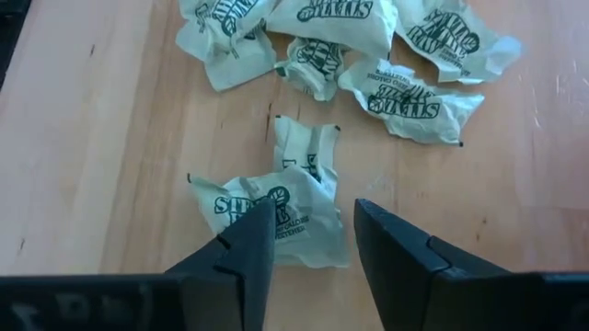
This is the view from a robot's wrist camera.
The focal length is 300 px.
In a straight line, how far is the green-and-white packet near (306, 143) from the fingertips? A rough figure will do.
1 in

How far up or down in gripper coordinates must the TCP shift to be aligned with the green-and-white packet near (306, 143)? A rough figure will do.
1 in up

